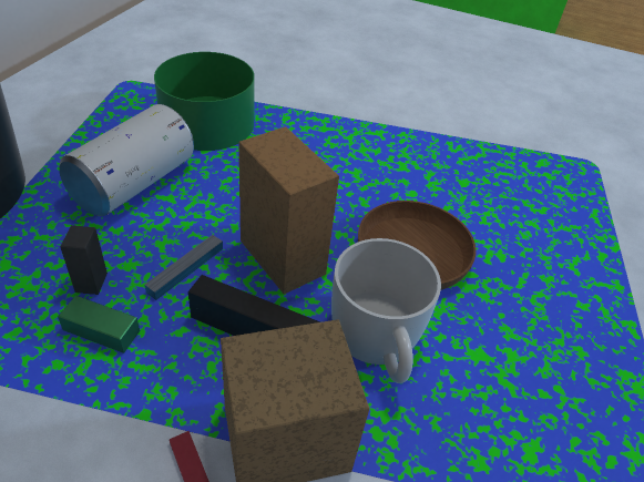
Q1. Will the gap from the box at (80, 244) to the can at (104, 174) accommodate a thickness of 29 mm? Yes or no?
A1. yes

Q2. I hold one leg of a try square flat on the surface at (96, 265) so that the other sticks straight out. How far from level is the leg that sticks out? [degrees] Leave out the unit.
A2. 0

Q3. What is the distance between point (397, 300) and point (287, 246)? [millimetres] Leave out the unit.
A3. 112

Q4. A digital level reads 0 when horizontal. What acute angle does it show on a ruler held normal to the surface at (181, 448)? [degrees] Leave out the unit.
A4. 90

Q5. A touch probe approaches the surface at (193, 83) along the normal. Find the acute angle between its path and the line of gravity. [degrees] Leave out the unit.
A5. 90

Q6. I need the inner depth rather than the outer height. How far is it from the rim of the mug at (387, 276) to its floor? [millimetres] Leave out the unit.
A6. 60

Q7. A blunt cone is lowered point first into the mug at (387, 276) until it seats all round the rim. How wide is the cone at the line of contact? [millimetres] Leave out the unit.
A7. 76

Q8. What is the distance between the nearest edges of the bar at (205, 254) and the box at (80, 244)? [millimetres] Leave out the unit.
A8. 39

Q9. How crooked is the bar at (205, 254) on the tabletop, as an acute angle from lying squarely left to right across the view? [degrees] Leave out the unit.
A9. 53

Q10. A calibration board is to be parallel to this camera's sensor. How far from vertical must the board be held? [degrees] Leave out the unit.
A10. 45

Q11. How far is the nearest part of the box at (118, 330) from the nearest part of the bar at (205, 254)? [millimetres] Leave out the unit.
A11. 33

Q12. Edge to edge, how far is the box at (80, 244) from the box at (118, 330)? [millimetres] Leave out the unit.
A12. 17

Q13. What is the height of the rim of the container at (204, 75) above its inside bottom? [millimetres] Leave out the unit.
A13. 60

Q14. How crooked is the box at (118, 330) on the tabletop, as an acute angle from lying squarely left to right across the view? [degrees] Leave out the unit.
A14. 19

